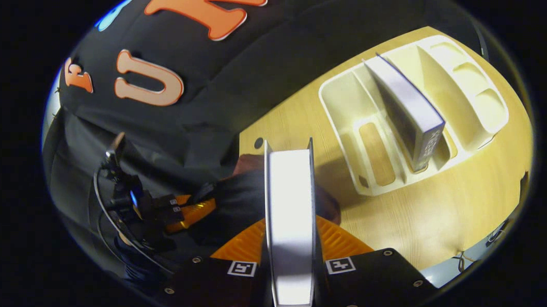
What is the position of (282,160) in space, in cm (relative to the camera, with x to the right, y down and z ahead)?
(0.6, 0.6, 12.2)

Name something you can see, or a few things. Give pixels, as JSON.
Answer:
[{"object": "upright book", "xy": [409, 108]}, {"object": "plastic slotted bookshelf", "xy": [474, 108]}]

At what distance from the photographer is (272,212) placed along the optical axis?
0.113m

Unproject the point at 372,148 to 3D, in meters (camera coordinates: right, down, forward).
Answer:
(0.247, -0.012, 0.363)

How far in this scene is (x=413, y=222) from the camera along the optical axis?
0.238 metres

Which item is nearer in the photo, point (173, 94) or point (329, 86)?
point (329, 86)

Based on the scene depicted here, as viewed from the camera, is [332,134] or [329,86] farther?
[332,134]

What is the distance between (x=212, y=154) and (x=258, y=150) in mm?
241

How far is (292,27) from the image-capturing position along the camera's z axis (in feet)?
1.008

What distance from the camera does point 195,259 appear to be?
6.6 cm

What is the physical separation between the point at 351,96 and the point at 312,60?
24.8 centimetres

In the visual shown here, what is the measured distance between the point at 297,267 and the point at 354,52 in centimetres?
65.1

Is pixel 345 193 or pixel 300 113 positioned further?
pixel 300 113

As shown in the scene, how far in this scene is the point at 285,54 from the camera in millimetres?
412

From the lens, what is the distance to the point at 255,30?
306 mm

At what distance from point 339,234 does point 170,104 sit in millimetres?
669

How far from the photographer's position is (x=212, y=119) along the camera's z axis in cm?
68.2

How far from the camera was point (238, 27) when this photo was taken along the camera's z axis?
0.285 m
